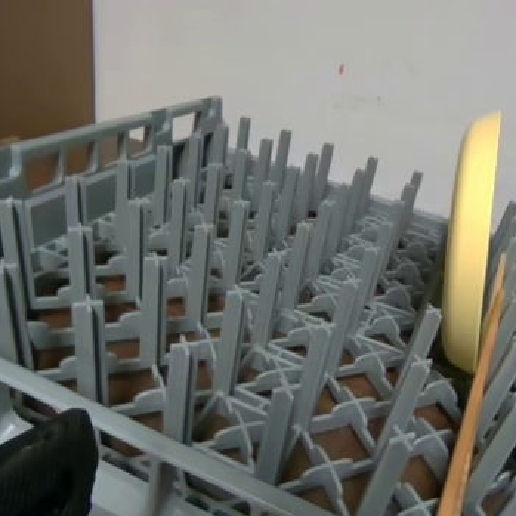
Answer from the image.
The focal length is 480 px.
- How wide is the yellow plate from the gripper's point of view, in cm? Leave out the unit.
= 2.1
- I'd like the distance from the camera to the yellow plate. (in cm) Leave out the unit.
= 25.7
- The yellow plate — how long is it, in cm? Leave out the unit.
= 15.1
